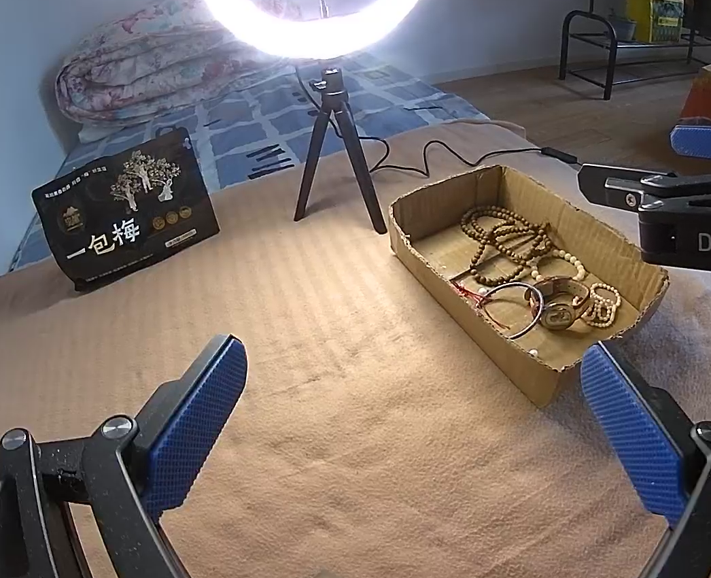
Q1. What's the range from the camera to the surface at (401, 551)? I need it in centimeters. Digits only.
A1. 25.5

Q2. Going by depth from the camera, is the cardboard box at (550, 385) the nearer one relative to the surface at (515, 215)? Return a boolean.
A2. true

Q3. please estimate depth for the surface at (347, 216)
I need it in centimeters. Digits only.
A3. 54.6

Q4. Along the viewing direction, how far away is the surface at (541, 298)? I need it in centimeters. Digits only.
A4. 35.6

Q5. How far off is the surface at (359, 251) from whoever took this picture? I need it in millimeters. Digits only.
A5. 491

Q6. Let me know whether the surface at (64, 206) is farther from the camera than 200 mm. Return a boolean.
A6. true

